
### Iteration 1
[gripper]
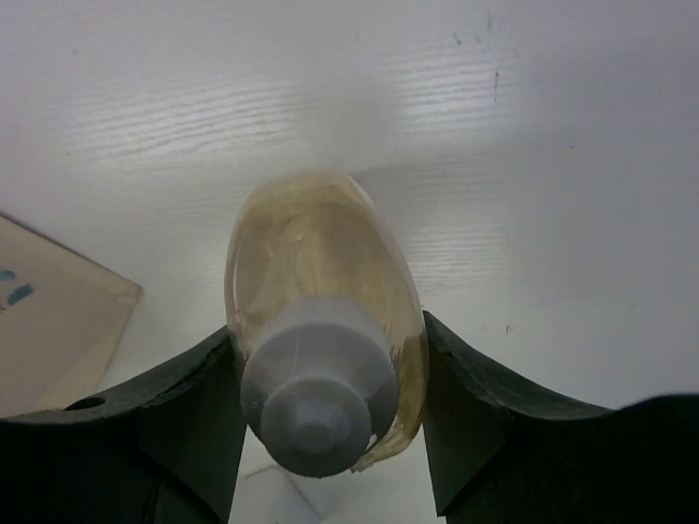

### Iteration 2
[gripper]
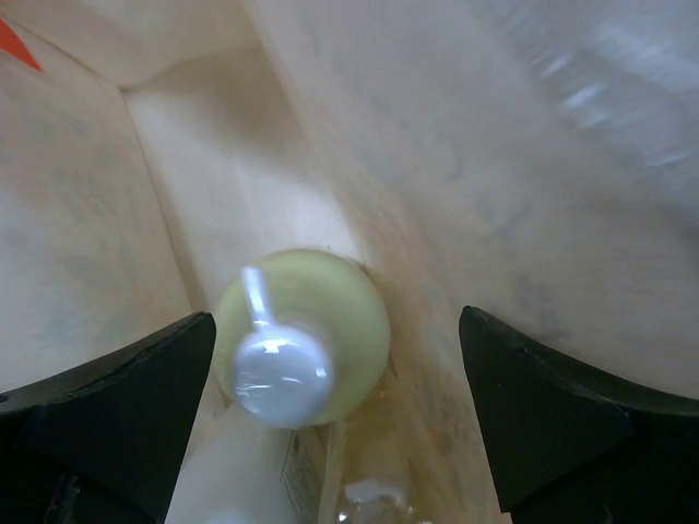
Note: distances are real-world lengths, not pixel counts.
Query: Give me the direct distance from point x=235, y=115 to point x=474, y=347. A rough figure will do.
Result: approx 23 cm
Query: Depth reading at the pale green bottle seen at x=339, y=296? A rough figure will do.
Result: I'd say 17 cm.
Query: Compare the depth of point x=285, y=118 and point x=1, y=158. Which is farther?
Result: I think point x=285, y=118.
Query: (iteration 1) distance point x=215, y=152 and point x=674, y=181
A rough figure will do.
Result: That's roughly 29 cm.
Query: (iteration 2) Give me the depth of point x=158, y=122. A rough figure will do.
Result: It's roughly 28 cm from the lens.
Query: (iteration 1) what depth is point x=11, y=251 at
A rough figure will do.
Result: The camera is 30 cm from point x=11, y=251.
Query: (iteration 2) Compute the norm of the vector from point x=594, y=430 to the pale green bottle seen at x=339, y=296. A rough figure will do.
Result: About 11 cm, straight-line.
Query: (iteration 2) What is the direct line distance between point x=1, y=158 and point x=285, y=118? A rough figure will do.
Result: Just about 16 cm.
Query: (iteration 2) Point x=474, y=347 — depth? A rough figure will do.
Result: About 14 cm from the camera.
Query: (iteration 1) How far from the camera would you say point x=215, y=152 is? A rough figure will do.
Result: Close to 28 cm.
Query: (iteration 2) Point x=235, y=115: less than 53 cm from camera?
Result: yes
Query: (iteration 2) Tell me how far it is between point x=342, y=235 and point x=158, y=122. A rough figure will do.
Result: About 14 cm, straight-line.
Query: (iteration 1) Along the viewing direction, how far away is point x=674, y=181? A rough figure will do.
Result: Point x=674, y=181 sits about 27 cm away.
